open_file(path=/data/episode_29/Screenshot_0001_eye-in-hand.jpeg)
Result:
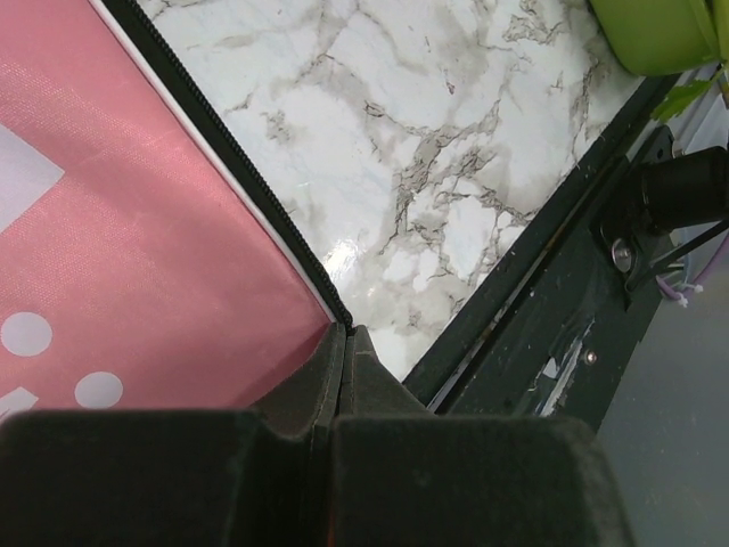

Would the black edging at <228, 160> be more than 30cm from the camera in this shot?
no
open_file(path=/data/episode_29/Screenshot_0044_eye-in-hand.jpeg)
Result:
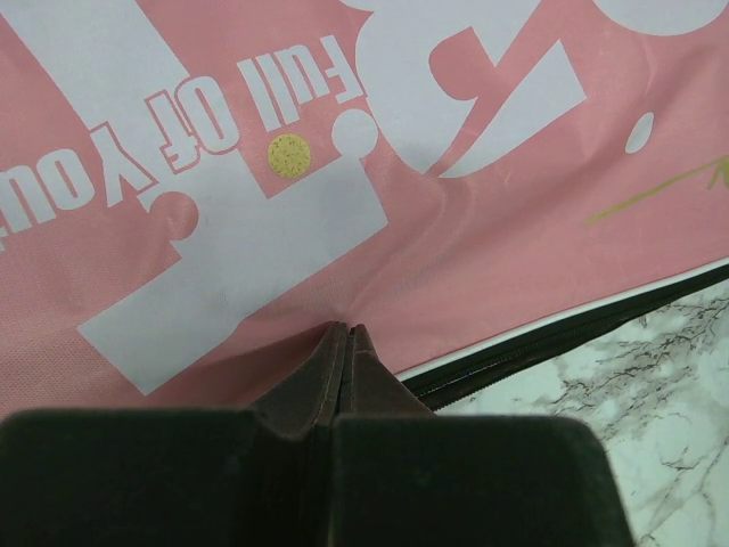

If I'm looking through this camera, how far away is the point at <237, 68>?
13.7cm
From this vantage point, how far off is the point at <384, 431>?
3.4cm
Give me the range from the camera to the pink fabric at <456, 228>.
16.2cm
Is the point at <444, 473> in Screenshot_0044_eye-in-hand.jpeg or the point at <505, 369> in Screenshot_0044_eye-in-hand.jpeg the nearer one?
the point at <444, 473> in Screenshot_0044_eye-in-hand.jpeg
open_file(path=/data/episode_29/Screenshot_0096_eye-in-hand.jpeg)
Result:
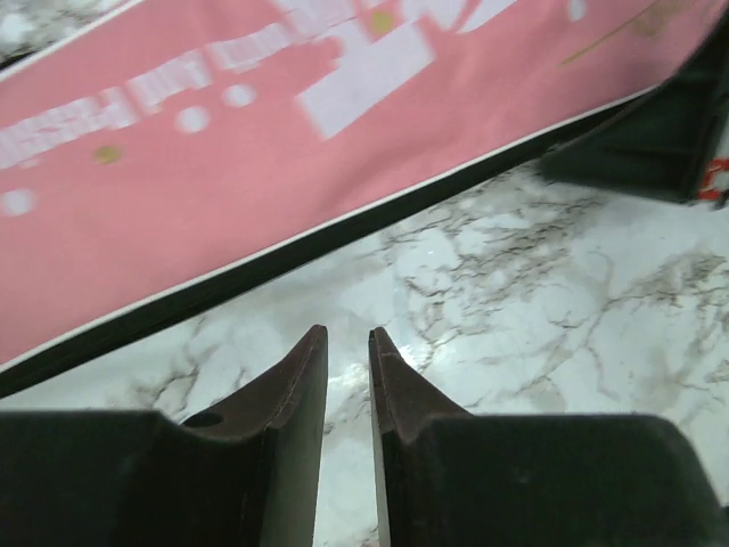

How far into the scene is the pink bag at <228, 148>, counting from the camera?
21.0cm
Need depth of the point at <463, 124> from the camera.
25.5cm
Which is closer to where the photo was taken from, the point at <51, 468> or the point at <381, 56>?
the point at <51, 468>
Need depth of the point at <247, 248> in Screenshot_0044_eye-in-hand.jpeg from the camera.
14.2cm
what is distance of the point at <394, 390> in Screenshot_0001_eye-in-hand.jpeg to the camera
9.2cm
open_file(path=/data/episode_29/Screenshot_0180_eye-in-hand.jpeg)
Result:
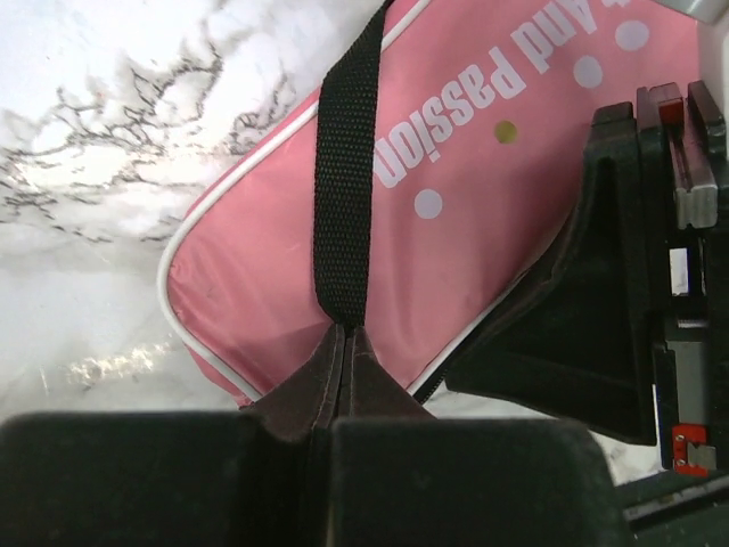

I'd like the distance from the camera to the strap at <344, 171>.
15.0cm
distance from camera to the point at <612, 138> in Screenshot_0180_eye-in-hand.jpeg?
10.8cm
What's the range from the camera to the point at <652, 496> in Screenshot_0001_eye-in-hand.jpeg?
36.8cm
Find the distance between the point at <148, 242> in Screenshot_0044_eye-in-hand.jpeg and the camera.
13.4cm
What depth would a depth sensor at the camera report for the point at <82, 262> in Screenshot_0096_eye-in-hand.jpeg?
20.5cm
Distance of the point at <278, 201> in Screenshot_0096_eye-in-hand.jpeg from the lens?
21.8cm
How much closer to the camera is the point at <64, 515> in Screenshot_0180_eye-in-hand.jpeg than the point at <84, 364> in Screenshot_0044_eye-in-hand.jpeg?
10.1cm
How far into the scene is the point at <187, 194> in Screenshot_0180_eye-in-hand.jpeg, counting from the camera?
16.4cm
